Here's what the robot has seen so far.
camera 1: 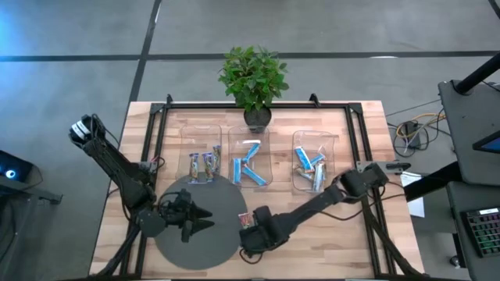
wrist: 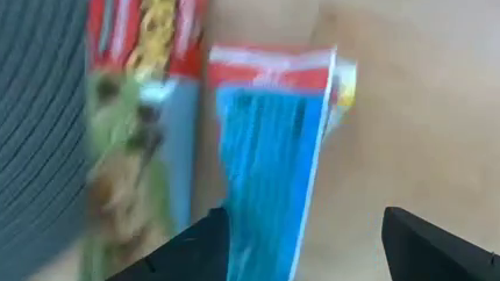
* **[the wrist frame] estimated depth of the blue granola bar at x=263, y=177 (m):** 0.106
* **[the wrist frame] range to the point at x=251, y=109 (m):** 0.106
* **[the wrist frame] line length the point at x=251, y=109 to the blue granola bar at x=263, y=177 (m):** 0.019
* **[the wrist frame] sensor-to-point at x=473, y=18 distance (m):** 0.111
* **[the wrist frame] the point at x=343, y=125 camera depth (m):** 0.122
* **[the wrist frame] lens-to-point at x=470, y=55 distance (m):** 0.112
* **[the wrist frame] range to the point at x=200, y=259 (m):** 0.078
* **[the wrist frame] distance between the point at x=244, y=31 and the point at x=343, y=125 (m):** 0.044
